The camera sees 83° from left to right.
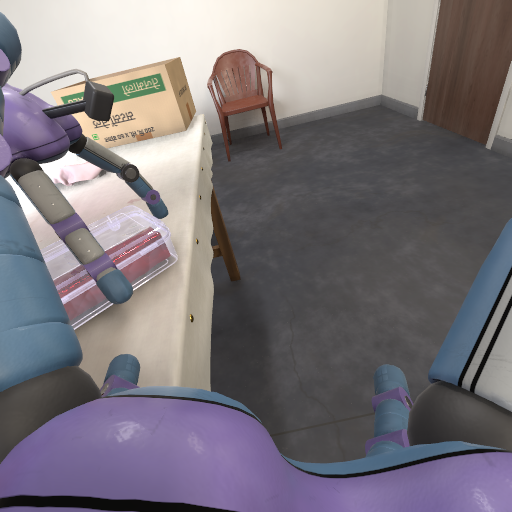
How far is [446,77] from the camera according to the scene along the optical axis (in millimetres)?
2242

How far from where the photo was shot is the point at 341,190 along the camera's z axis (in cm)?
194.1

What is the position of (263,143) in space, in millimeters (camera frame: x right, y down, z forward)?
(78, -1172, 3008)

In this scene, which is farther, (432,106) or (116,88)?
(432,106)

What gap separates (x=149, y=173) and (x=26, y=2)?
10.336 feet

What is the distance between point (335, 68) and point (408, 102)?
83.2 centimetres

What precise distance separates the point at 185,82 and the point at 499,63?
2.011 metres

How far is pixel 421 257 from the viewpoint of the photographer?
4.349ft

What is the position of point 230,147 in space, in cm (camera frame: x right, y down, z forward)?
(-27.5, -117.1, 311.6)

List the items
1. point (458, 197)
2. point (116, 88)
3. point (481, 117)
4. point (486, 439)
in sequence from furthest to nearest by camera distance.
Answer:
point (481, 117), point (458, 197), point (116, 88), point (486, 439)

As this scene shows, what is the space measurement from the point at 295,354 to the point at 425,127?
2450mm

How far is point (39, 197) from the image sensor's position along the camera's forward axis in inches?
9.29

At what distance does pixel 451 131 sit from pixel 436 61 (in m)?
0.564

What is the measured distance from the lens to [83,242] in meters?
0.239

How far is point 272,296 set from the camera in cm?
131.6

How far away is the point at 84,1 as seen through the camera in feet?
8.151

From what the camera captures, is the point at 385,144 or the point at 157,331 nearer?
the point at 157,331

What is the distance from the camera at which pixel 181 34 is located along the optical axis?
8.847 ft

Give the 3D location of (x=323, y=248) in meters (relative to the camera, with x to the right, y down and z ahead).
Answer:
(0.353, -0.039, 1.509)

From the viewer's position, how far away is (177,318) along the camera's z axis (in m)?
0.294

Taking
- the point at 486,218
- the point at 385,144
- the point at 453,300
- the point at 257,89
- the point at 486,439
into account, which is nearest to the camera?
the point at 486,439

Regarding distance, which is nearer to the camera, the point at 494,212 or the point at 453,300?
the point at 453,300

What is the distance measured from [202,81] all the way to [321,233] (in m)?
2.307
